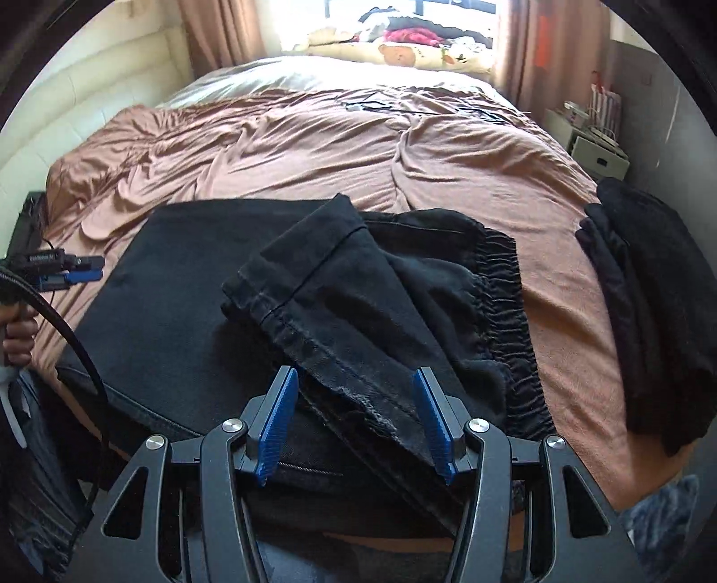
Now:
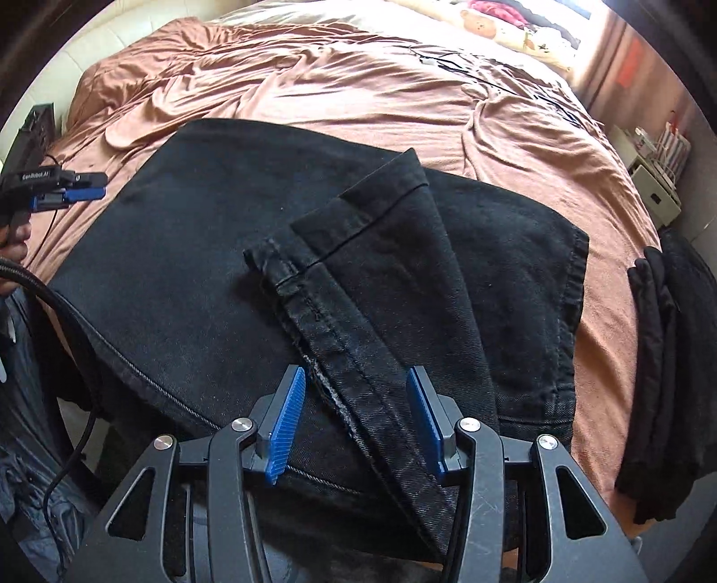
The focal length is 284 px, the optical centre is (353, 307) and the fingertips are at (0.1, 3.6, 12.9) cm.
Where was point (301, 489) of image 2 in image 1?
[295, 481]
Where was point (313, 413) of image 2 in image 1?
[300, 420]
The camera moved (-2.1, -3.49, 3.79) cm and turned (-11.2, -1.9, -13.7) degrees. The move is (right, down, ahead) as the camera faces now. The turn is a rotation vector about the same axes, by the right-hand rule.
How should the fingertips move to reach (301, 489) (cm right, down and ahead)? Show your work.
Same point in image 1: (295, 481)
Lens distortion: too large to triangulate
Depth by eye ≈ 12.1 cm
Right of the camera ≈ -2.7 cm
Down from the camera ≈ 9.2 cm
From the fingertips = (right, down, depth) − fingertips = (-2.7, 9.2, 12.1) − (0.1, 3.6, 12.9) = (-2.8, 5.6, -0.8) cm
Between the fingers? no
